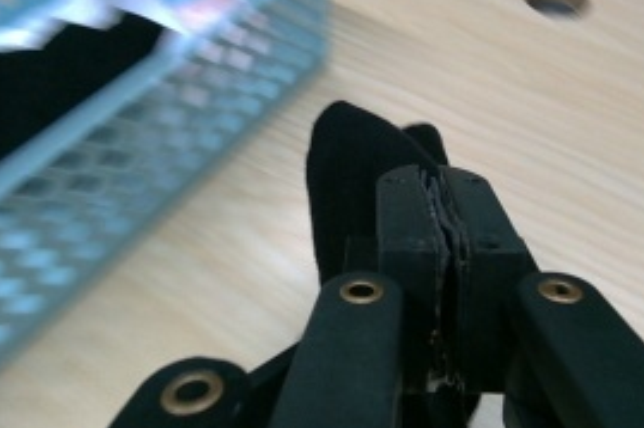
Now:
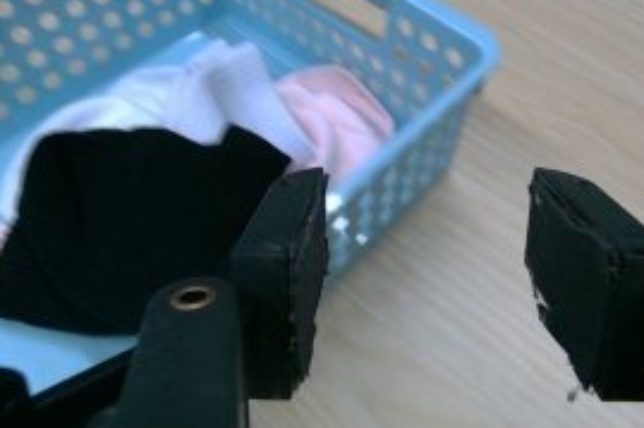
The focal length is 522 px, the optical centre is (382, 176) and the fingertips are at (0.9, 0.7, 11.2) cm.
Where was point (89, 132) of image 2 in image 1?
[7, 53]
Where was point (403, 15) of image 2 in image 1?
out of view
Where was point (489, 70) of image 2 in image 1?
out of view
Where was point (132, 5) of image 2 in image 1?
out of view
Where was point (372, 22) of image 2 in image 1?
out of view
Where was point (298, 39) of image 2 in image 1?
out of view
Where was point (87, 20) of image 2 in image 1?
out of view
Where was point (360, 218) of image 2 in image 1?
[238, 81]
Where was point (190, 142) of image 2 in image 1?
[91, 29]
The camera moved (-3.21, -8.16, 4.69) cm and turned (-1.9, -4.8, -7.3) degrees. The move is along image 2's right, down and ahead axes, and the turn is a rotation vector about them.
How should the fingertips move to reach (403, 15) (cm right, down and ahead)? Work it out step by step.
Same point in image 1: out of view, so can't triangulate
Depth by eye ≈ 24.6 cm
Right of the camera = (x - centre x) · depth / focal length = (403 - 382) · 24.6 / 522 = 1.0 cm
Down from the camera = (y - centre y) · depth / focal length = (15 - 176) · 24.6 / 522 = -7.6 cm
Offset = (right, down, depth) - fingertips = (1.0, -7.6, 24.6) - (0.9, 0.7, 11.2) = (0.1, -8.3, 13.4) cm
Between the fingers? no
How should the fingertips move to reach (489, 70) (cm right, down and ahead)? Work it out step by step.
Same point in image 1: out of view, so can't triangulate
Depth by eye ≈ 21.3 cm
Right of the camera = (x - centre x) · depth / focal length = (489 - 382) · 21.3 / 522 = 4.4 cm
Down from the camera = (y - centre y) · depth / focal length = (70 - 176) · 21.3 / 522 = -4.3 cm
Offset = (right, down, depth) - fingertips = (4.4, -4.3, 21.3) - (0.9, 0.7, 11.2) = (3.5, -5.0, 10.1) cm
Between the fingers? no
